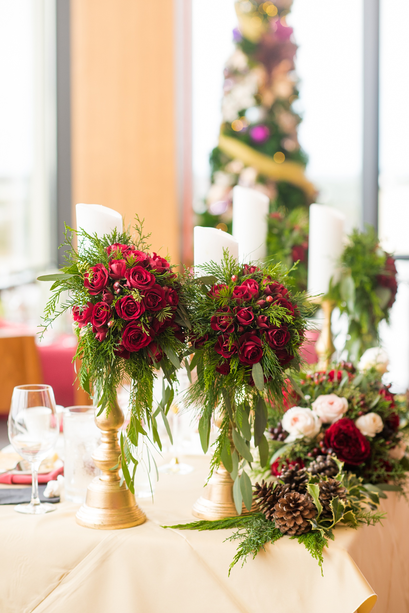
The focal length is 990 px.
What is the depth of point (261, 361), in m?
1.362
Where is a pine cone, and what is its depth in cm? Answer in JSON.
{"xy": [294, 513], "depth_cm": 135.3}
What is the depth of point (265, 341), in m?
1.353
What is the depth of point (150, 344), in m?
1.349
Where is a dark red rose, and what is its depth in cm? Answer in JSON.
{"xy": [347, 442], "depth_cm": 156.7}
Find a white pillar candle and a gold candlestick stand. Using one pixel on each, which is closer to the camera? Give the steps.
White pillar candle: at (324, 246), depth ≈ 201.7 cm
Gold candlestick stand: at (107, 485), depth ≈ 141.4 cm
Comparison: 141.4 < 201.7
Closer: gold candlestick stand
